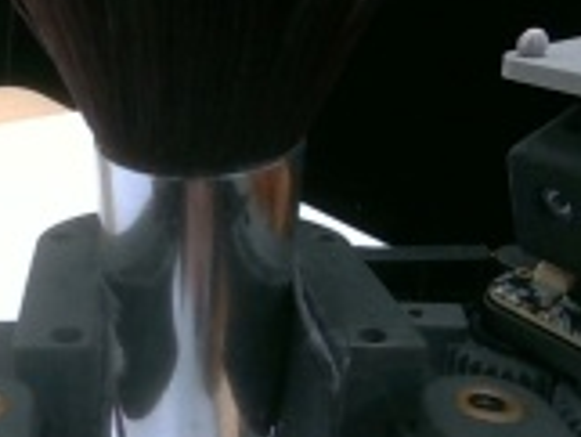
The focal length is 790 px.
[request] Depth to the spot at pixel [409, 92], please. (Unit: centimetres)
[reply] About 107.2 cm
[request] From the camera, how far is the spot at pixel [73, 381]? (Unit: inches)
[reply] About 2.9 in
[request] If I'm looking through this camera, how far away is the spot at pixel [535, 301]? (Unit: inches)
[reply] About 7.5 in
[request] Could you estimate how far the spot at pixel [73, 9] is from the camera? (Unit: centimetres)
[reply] About 6.8 cm
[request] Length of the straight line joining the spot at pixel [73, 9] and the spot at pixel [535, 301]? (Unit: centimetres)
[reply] About 14.8 cm
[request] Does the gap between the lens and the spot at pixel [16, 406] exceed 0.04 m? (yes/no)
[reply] Yes
